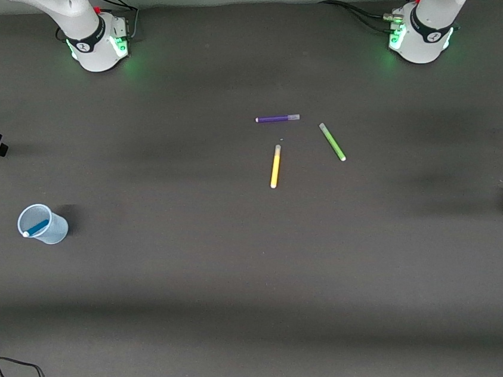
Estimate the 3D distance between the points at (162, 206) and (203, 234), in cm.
14.3
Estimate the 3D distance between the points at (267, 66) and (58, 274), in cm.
85.6
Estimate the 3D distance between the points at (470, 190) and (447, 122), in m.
0.215
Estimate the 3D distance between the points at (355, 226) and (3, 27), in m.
1.355
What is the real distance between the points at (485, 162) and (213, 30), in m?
0.927
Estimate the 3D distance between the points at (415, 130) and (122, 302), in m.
0.953
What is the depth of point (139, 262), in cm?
104.4
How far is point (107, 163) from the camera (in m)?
1.152
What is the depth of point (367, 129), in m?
1.151
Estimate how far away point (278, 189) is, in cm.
110.4
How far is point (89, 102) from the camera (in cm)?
122.9
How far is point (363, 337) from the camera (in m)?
0.958
